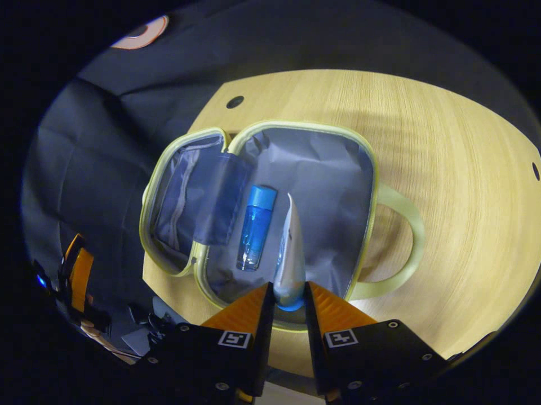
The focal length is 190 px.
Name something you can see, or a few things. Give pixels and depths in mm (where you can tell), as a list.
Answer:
- small suitcase [373, 185]: 175 mm
- wooden table [464, 169]
- blue bottle [256, 226]: 274 mm

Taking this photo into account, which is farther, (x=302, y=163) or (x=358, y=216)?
(x=302, y=163)

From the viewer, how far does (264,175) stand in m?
0.31

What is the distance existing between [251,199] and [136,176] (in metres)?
0.70

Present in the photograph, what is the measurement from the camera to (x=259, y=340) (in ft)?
0.21

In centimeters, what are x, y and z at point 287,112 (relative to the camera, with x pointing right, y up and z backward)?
(3.1, 21.4, -33.4)

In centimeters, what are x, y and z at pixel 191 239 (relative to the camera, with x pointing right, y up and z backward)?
(-14.9, -7.7, -31.3)

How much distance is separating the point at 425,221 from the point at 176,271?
409 millimetres

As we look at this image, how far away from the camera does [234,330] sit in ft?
0.23

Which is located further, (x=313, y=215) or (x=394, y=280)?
(x=313, y=215)

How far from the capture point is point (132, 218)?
2.001 feet

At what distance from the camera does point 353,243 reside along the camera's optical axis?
0.697 ft

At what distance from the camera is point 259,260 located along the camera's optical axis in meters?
0.27

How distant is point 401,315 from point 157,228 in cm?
51.0

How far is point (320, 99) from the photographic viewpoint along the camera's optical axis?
0.997 ft

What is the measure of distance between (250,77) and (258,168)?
0.38 m

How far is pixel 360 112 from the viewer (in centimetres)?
26.3

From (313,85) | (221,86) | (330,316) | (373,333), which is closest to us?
(373,333)
